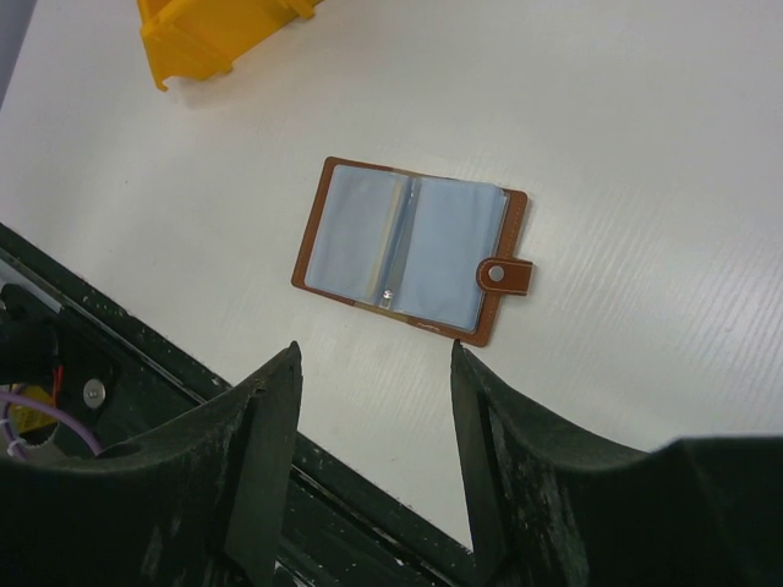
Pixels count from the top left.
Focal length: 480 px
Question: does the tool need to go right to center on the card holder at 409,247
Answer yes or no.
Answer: Yes

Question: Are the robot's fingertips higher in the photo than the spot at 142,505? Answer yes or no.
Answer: Yes

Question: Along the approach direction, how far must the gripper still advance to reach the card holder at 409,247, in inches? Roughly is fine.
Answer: 6 in

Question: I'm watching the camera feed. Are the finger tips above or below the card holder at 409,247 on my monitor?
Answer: Below

